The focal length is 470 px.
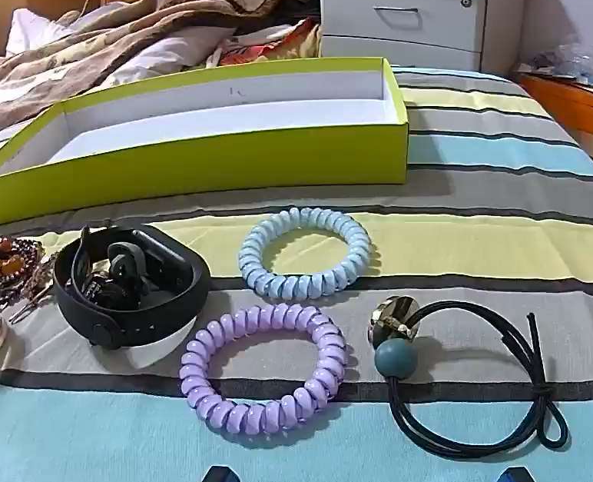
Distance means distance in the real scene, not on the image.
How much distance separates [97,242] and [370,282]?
0.113 m

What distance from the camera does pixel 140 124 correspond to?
0.365 metres

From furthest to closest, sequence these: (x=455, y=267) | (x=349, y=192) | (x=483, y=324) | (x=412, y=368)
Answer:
(x=349, y=192)
(x=455, y=267)
(x=483, y=324)
(x=412, y=368)

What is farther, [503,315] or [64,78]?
[64,78]

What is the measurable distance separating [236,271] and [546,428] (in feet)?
0.430

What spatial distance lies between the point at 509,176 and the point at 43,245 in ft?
0.846

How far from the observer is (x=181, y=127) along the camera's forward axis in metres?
0.344

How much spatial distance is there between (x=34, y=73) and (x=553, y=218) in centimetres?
146.5

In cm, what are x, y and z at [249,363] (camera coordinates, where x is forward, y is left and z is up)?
(15.2, 1.6, -4.0)

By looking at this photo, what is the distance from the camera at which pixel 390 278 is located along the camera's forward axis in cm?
18.0

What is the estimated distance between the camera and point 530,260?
0.598 feet

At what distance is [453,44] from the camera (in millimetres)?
925

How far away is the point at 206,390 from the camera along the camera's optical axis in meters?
0.136

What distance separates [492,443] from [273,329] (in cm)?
8.3

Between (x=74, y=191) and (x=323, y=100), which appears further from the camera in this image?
(x=323, y=100)

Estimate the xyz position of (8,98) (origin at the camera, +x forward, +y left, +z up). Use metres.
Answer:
(0.955, 0.690, 0.385)

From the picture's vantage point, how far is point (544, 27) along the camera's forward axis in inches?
44.90

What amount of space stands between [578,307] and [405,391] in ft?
0.266

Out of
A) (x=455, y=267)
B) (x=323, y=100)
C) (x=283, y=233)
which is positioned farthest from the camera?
(x=323, y=100)

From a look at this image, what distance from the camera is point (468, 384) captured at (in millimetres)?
135

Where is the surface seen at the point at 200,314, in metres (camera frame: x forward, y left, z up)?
(0.175, 0.036, -0.027)

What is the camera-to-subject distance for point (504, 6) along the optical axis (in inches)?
37.65

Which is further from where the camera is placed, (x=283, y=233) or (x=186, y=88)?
(x=186, y=88)
